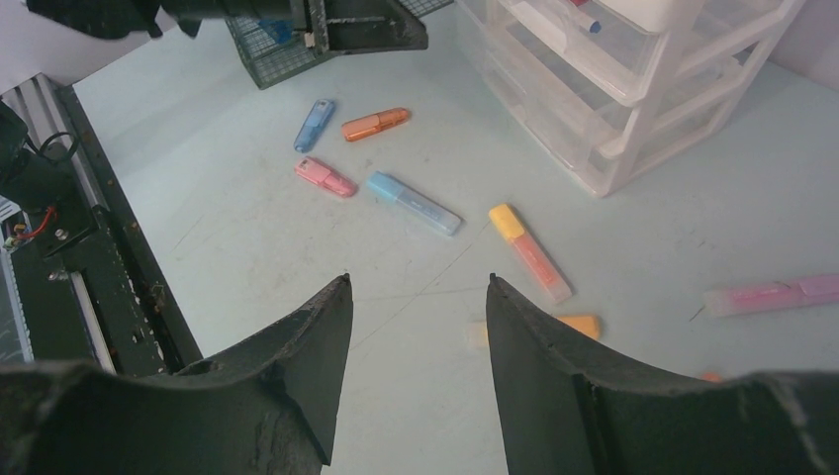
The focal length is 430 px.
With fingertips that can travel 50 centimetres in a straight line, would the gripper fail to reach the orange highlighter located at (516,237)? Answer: No.
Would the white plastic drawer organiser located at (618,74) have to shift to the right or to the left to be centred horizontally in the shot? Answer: left
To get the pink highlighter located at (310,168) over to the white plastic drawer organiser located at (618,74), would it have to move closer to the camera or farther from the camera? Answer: closer
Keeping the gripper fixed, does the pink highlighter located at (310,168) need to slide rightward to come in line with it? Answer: Yes.
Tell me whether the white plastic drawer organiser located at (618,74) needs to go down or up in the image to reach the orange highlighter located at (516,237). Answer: down
